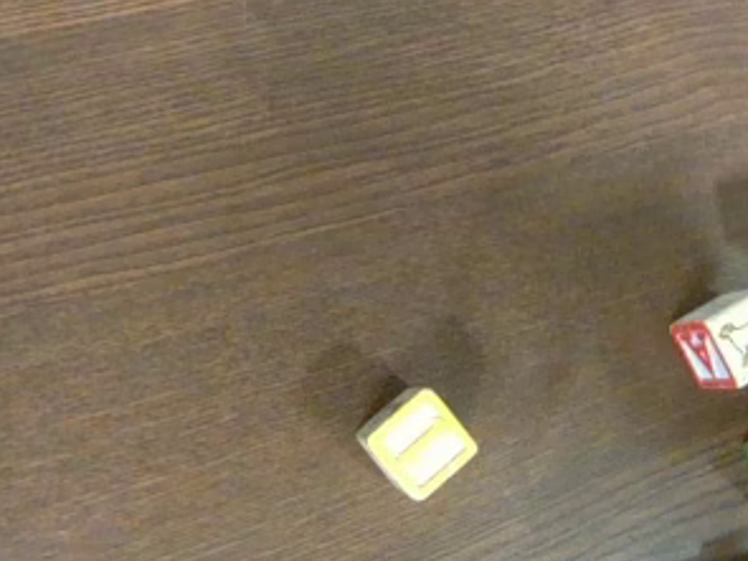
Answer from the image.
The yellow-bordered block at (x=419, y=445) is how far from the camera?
292 mm, roughly.

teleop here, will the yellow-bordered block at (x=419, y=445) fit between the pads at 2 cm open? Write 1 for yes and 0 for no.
0

